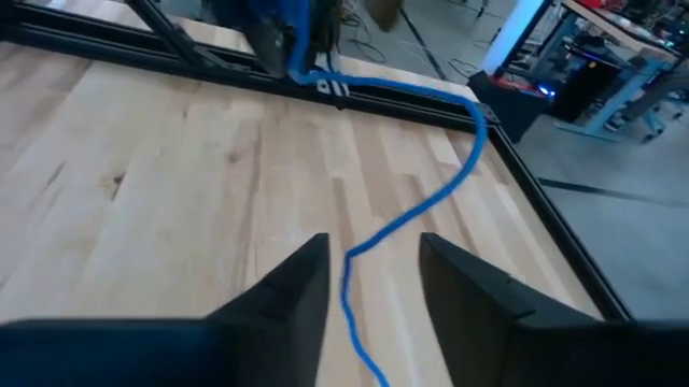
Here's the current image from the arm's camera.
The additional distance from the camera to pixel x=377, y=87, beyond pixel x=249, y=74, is 9 centimeters.
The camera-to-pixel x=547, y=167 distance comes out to 229 centimeters.
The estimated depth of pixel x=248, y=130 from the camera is 44 centimeters.
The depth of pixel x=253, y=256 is 32 centimeters.
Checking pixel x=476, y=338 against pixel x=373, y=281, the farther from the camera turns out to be pixel x=373, y=281.
